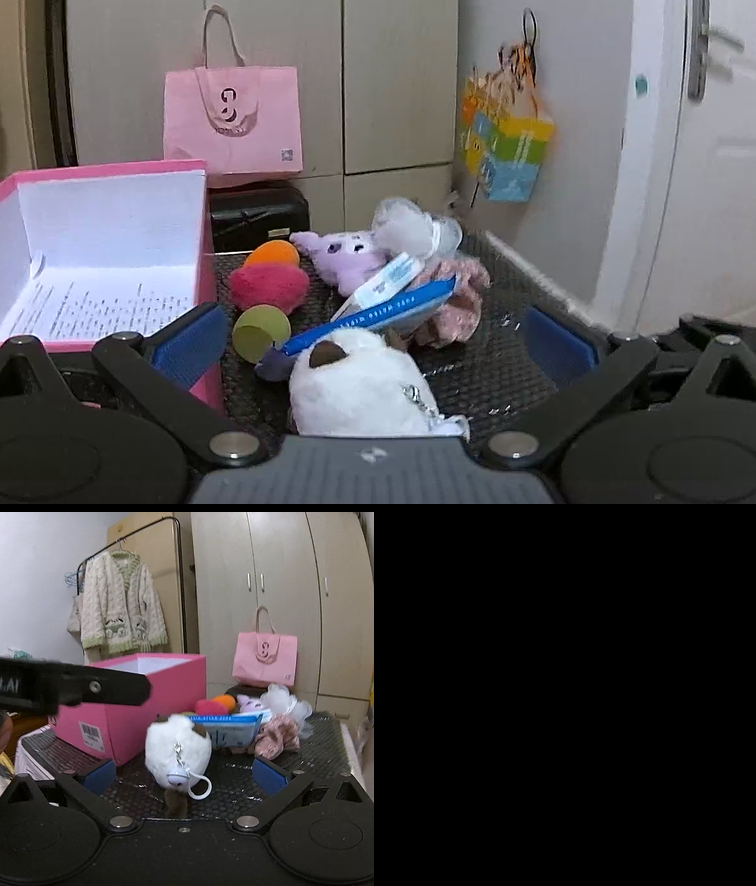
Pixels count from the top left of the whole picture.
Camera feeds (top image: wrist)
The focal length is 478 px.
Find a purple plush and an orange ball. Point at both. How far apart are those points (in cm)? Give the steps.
Purple plush: pixel (350, 255), depth ~ 41.8 cm
Orange ball: pixel (272, 255), depth ~ 41.5 cm
Difference in the image plane ~ 6.8 cm
Depth difference = 41.8 - 41.5 = 0.3 cm
Straight-line distance = sqrt(difference in the image plane**2 + depth difference**2) = sqrt(6.8**2 + 0.3**2) = 6.8 cm
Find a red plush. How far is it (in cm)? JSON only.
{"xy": [267, 287], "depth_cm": 36.6}
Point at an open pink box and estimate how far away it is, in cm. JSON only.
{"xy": [46, 262], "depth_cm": 40.1}
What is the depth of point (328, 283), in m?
0.424
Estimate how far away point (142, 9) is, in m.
0.971
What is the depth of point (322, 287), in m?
0.432
